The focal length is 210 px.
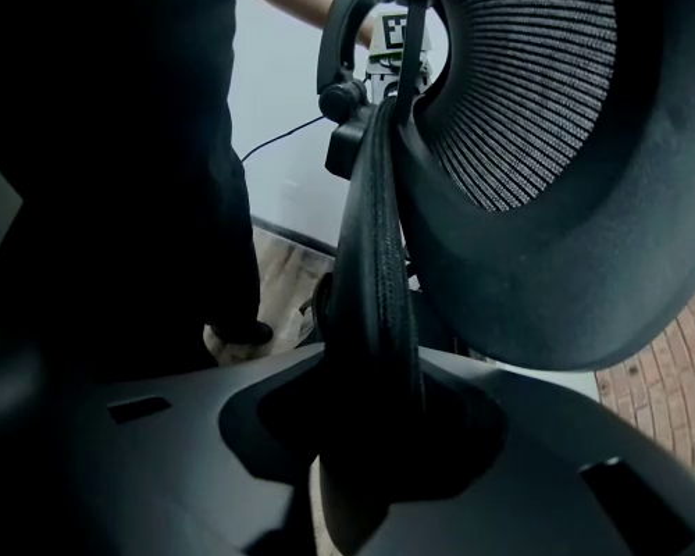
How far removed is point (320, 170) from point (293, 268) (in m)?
0.58

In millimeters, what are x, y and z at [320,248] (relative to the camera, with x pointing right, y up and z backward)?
(-171, 184, -1299)

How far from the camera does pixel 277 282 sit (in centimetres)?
115.0

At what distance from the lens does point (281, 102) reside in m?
0.66

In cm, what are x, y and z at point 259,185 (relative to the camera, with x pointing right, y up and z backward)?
(-47.7, 47.3, -101.0)

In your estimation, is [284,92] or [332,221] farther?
[332,221]

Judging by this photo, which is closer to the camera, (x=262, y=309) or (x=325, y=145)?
(x=325, y=145)

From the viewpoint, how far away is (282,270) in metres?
1.19

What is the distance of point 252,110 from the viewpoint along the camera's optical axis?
27.61 inches

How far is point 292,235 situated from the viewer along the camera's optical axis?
1.26 metres

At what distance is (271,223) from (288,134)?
1.879 feet

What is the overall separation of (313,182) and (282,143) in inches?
8.95

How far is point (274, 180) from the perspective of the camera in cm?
96.2

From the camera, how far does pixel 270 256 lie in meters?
1.21

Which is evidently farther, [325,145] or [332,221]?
[332,221]

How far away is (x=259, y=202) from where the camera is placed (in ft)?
3.62

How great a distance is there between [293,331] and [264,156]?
0.86 metres

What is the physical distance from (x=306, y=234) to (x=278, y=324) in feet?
1.76

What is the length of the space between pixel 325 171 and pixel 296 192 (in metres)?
0.21

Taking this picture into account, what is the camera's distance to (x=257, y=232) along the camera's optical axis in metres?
1.25

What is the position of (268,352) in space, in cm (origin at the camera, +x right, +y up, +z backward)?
(-37.1, -35.5, -97.4)
